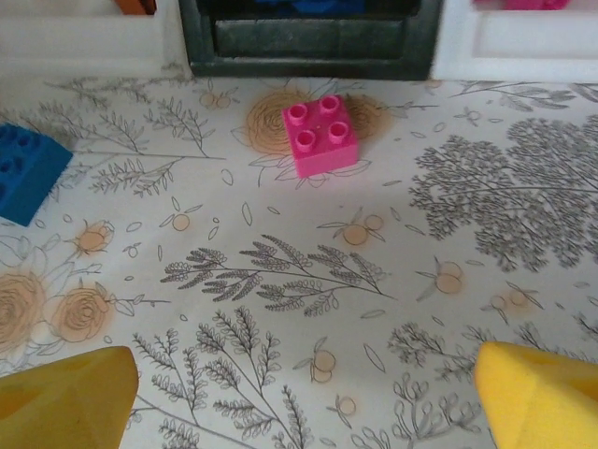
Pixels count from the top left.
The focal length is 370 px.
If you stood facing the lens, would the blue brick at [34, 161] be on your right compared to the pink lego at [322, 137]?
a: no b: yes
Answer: b: yes
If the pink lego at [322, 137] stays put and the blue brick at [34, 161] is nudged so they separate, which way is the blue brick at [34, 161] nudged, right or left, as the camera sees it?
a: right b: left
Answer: b: left
